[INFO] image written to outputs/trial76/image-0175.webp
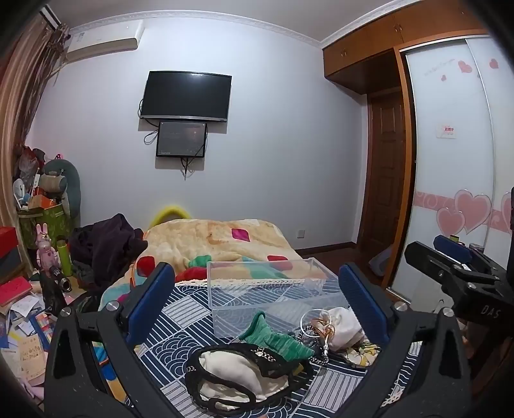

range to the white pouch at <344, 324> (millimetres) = 235
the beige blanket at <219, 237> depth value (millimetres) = 849
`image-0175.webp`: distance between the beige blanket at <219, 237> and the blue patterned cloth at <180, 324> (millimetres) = 576
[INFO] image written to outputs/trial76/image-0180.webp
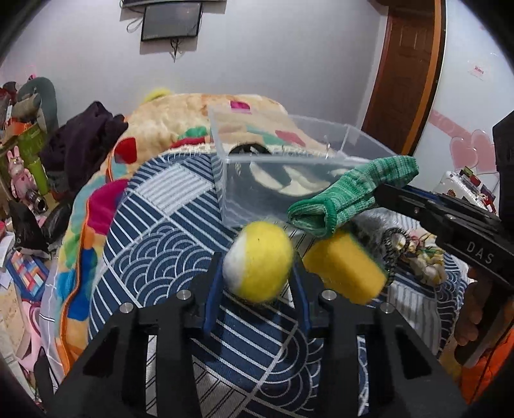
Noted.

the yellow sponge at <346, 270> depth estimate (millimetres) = 125
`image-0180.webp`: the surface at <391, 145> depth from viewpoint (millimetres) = 1661
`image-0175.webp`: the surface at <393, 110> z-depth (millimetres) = 1640
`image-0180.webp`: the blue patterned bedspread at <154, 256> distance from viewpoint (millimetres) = 140
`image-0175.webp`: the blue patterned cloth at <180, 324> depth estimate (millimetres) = 279
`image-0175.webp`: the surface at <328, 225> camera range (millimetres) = 2172
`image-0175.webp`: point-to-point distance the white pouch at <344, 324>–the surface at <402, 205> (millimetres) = 1259
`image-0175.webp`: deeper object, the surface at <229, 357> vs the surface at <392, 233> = surface at <392, 233>
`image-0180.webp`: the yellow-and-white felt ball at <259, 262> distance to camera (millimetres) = 97
